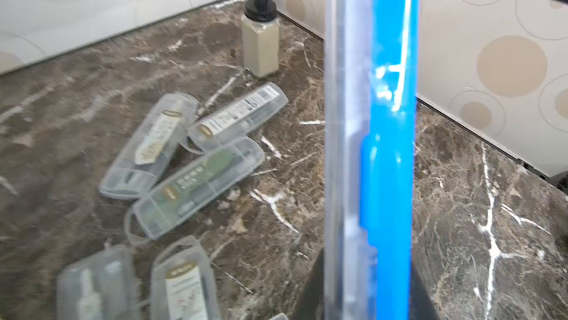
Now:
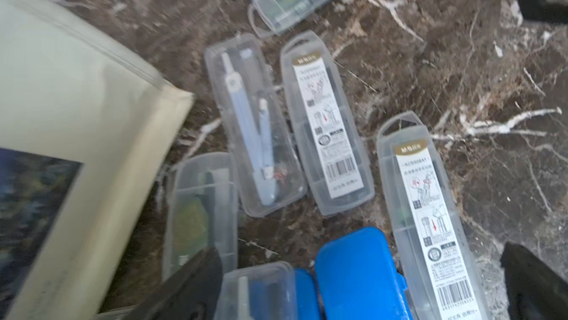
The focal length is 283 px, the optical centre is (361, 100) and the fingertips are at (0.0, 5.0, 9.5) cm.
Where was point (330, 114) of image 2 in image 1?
out of view
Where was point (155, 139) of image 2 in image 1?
out of view
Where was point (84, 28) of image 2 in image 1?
out of view
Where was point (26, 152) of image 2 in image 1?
out of view
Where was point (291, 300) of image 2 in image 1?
out of view
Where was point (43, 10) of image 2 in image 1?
out of view
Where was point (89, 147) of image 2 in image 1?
out of view
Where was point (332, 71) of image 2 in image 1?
[207, 279]
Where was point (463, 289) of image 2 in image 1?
out of view
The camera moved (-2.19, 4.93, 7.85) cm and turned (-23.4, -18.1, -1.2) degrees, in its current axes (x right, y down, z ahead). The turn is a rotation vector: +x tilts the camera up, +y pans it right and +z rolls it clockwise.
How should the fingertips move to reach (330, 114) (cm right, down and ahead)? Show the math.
Same point in image 1: out of view, so can't triangulate
Depth ≈ 21.6 cm
Right of the camera = (x - centre x) * depth / focal length = (330 - 361) * 21.6 / 283 = -2.4 cm
Down from the camera = (y - centre y) * depth / focal length = (114 - 100) * 21.6 / 283 = 1.1 cm
From the fingertips = (right, down, depth) - fingertips = (-2.4, 1.1, 21.6) - (0.0, 5.0, 9.5) = (-2.4, -3.9, 12.1) cm
Would the fingertips close on that exact spot? no
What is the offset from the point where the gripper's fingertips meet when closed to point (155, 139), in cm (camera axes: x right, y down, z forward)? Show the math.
Same point in image 1: out of view, so can't triangulate
Depth ≈ 21.7 cm
Right of the camera ≈ -15.8 cm
Down from the camera ≈ 2.8 cm
From the fingertips = (right, down, depth) - fingertips = (-15.8, 2.8, 21.7) - (0.0, 5.0, 9.5) = (-15.8, -2.2, 12.2) cm
Would the fingertips close on that exact spot? no
